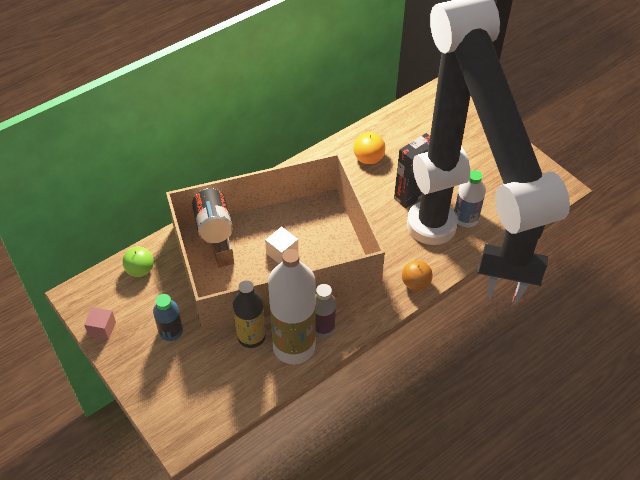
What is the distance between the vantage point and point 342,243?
190.7 cm

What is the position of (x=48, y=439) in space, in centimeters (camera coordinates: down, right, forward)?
(60.8, -82.7, 256.0)

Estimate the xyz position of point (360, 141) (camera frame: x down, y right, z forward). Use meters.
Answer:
(-0.237, 0.097, 2.020)

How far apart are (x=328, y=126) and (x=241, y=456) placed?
3.340 feet

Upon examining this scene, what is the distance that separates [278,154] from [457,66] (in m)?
0.898

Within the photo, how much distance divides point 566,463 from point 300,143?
1.241 meters

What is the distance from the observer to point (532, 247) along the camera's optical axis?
1.500 metres

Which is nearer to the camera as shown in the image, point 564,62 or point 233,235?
point 233,235

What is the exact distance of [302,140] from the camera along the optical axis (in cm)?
238.0

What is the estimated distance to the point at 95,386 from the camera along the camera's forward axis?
2525mm

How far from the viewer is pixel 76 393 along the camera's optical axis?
8.154 feet

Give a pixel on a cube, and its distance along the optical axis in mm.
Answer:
(280, 244), 1839 mm

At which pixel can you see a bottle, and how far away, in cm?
[292, 309], 155.8 cm

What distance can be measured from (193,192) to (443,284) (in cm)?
58.7

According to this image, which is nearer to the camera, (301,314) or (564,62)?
(301,314)

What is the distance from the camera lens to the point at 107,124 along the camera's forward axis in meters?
1.877

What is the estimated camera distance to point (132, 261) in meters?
1.806

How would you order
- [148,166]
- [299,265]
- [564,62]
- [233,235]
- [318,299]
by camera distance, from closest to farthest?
1. [299,265]
2. [318,299]
3. [233,235]
4. [148,166]
5. [564,62]

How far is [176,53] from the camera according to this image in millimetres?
1870
